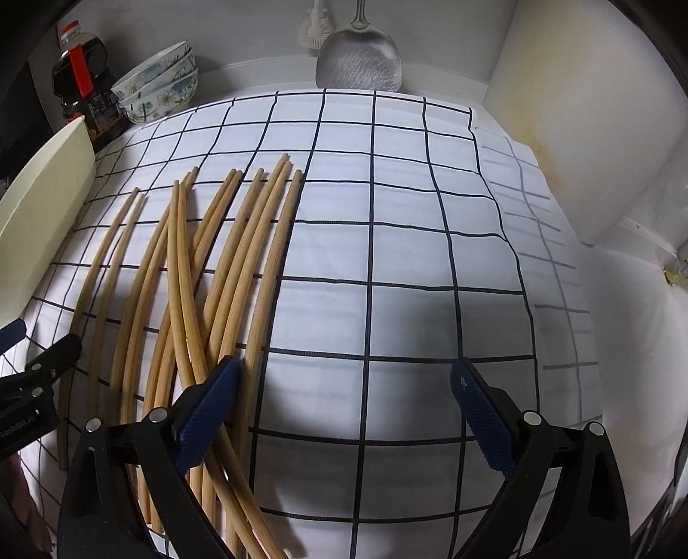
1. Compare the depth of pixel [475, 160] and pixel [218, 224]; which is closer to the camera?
That's pixel [218, 224].
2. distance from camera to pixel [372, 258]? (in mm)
Its depth is about 144 mm.
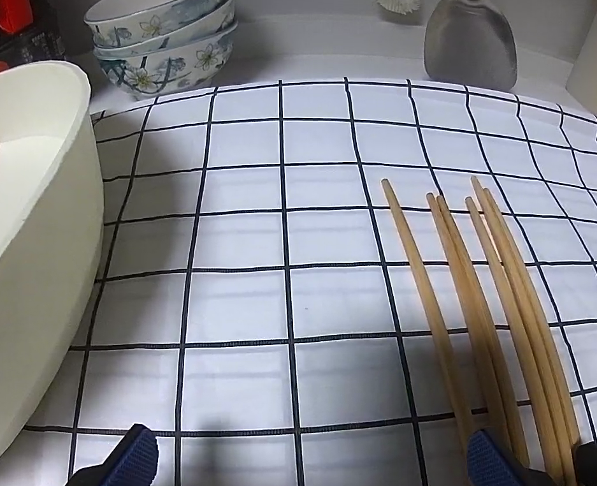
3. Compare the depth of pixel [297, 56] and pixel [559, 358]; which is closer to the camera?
That's pixel [559, 358].
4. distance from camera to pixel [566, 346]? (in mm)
Its depth is about 163 mm.
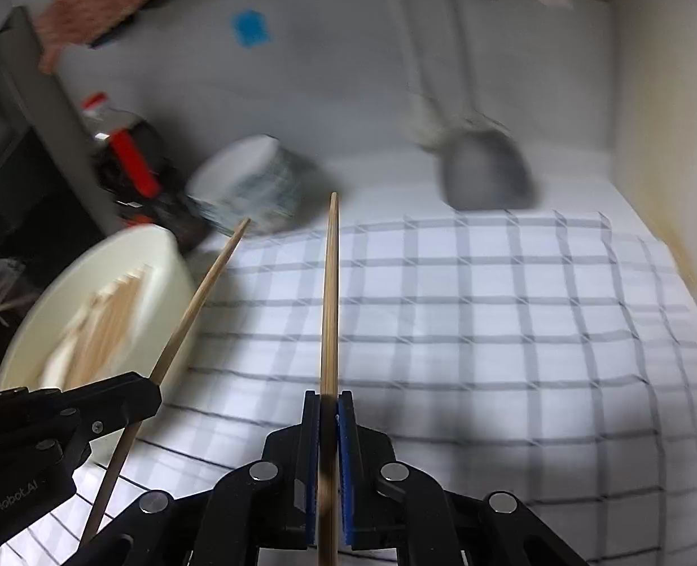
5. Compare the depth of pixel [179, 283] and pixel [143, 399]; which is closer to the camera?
That's pixel [143, 399].
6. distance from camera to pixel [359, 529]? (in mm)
Its depth is about 62 mm.
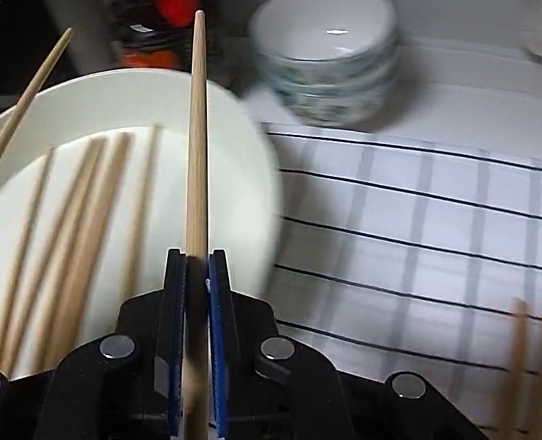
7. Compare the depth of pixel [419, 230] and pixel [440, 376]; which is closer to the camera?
That's pixel [440, 376].
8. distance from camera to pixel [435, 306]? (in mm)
Its depth is about 267 mm.
